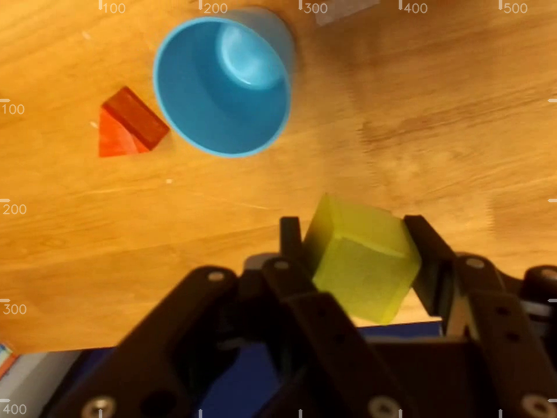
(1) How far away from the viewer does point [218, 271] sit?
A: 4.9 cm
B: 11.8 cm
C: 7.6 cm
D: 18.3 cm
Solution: B
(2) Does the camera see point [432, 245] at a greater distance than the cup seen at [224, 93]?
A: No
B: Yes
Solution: A
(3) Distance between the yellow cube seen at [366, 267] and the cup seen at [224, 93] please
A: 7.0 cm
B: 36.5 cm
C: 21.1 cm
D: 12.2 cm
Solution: C
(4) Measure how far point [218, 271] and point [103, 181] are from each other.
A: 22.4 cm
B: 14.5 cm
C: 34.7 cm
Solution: C
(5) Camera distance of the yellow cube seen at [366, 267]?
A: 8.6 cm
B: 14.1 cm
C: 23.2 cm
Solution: B
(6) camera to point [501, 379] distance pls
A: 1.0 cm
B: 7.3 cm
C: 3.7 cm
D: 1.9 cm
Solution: B
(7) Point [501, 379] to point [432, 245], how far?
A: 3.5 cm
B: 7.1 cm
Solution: B
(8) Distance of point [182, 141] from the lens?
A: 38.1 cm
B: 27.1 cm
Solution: A
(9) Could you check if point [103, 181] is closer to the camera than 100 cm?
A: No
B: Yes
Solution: B
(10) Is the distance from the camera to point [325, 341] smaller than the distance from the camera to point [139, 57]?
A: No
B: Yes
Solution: B
